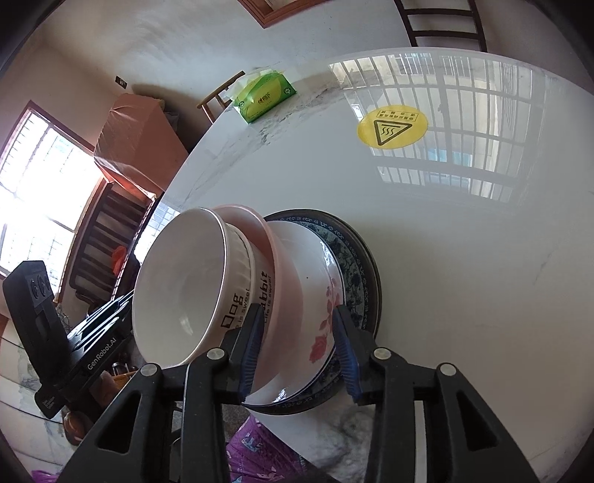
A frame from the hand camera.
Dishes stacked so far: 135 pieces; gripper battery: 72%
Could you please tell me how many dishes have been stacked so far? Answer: So far, 135 pieces have been stacked.
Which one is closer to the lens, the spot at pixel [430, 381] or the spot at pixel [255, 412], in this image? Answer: spot at pixel [430, 381]
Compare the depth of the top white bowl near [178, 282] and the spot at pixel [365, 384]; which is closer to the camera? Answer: spot at pixel [365, 384]
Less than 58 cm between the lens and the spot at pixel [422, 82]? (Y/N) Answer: Y
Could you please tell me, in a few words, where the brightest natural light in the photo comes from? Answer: The window at left.
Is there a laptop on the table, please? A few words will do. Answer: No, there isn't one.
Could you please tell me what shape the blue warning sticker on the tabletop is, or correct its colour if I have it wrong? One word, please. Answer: Yellow.
